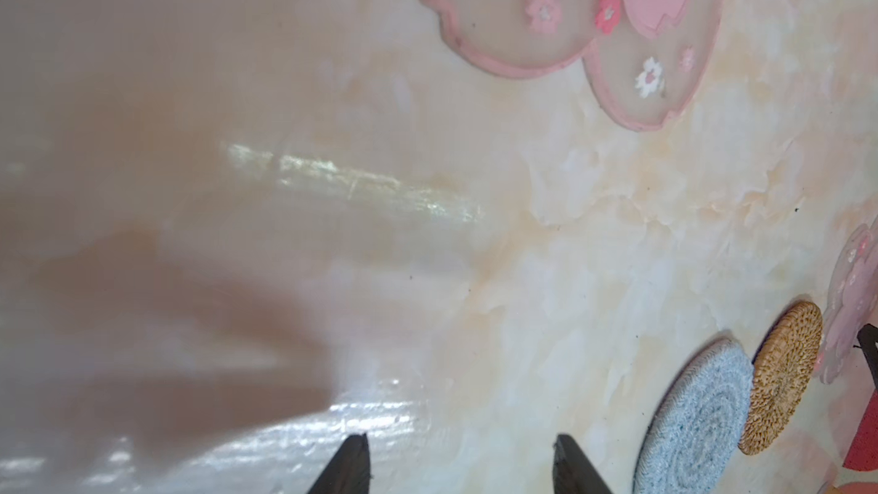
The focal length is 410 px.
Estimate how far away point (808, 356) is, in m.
0.305
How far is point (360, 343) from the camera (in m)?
0.103
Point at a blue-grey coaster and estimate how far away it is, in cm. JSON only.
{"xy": [692, 436], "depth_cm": 22.0}
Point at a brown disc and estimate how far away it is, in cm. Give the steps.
Location: (787, 357)
Opposite edges: (752, 454), (806, 301)
Apparent size = sqrt((806 - 752)**2 + (454 - 301)**2) = 162 px
Actual size ~ 10.8 cm
Depth = focal length * actual size / apparent size = 410 * 10.8 / 162 = 27.3 cm
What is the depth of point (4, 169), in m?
0.063
